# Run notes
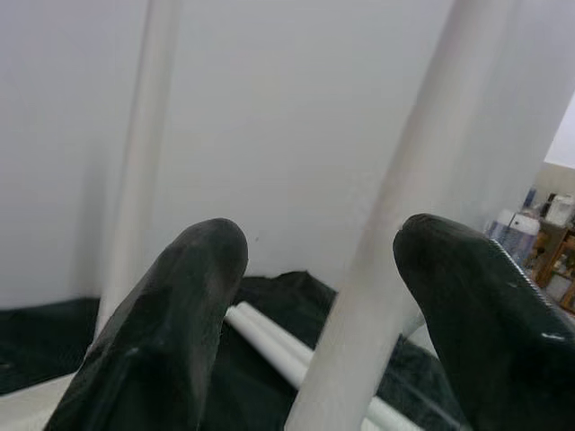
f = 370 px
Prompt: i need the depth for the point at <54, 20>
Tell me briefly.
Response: Depth: 33.6 cm.

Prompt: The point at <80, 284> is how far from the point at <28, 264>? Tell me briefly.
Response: approx 5.9 cm

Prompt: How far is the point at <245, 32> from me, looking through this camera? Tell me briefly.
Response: Looks like 46.7 cm.

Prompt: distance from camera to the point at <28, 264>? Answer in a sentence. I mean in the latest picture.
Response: It's about 38.2 cm away.

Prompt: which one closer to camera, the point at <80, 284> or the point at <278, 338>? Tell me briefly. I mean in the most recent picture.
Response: Should be the point at <80, 284>.

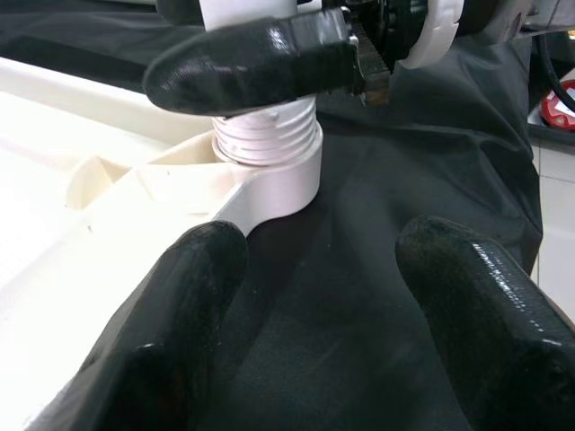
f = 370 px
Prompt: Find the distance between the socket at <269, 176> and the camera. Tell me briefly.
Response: Close to 16.3 cm.

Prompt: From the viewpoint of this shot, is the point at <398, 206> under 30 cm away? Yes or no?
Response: yes

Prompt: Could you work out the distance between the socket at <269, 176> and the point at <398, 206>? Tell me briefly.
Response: roughly 6.7 cm

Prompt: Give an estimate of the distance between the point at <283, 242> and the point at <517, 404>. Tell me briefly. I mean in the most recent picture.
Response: 12.0 cm or so.

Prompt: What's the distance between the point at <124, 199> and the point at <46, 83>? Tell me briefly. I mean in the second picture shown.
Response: 12.0 cm

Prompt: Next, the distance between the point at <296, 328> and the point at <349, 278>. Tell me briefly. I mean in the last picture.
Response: approx 3.2 cm

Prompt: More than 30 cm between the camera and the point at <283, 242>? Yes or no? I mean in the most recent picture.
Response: no

